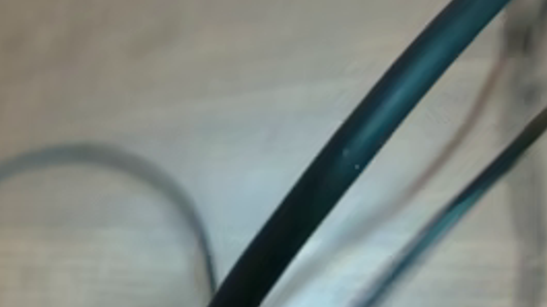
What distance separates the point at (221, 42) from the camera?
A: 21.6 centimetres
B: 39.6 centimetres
B
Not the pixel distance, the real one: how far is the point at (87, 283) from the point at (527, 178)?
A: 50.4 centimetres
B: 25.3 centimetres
B
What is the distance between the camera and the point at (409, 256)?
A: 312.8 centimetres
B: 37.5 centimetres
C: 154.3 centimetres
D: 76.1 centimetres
B
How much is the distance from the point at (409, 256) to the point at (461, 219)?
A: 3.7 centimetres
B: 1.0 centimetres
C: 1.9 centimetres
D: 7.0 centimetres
A
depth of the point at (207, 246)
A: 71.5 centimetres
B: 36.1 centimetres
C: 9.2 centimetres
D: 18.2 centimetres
B
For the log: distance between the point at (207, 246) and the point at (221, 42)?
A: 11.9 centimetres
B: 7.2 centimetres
A
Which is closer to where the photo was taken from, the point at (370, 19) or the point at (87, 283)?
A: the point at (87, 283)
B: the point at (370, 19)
A
